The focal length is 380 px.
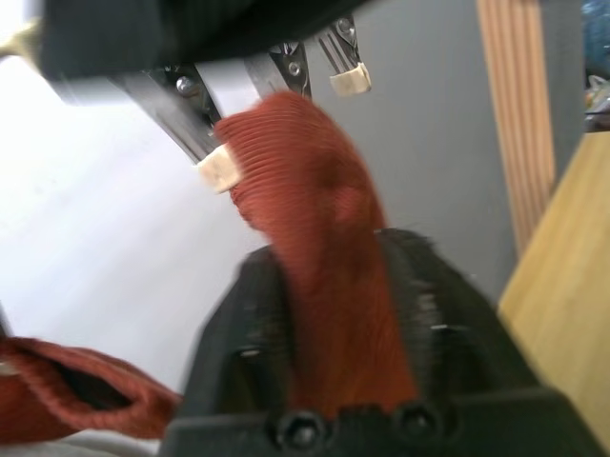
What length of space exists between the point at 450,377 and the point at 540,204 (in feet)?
1.238

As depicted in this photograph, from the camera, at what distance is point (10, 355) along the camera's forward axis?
111mm

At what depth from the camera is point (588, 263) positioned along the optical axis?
0.846ft

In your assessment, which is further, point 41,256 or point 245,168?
point 41,256

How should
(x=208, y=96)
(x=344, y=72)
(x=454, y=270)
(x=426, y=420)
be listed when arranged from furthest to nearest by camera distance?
(x=344, y=72), (x=208, y=96), (x=454, y=270), (x=426, y=420)

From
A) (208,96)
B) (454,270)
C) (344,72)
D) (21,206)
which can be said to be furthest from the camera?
(21,206)

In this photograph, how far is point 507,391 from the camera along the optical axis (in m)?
0.055

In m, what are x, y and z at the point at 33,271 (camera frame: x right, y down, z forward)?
(-0.506, 0.086, 0.688)

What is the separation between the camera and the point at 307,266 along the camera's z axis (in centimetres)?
8.9

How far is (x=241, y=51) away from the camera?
0.092 meters

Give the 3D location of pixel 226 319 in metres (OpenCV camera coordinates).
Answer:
(-0.016, 0.018, 0.074)

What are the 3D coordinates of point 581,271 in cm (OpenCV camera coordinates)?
(18.8, 3.2, 25.4)

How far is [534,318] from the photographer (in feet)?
0.797

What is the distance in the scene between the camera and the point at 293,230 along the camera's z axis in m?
0.088

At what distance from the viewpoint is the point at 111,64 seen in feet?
0.290

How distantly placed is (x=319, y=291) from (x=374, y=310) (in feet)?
0.054

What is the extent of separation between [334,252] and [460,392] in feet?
0.134

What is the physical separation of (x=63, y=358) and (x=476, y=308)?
0.103 m

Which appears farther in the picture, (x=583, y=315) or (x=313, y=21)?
(x=583, y=315)

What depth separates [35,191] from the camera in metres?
0.681

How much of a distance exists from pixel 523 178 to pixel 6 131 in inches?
31.22

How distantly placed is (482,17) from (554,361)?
0.269 m

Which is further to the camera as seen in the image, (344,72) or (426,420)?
(344,72)
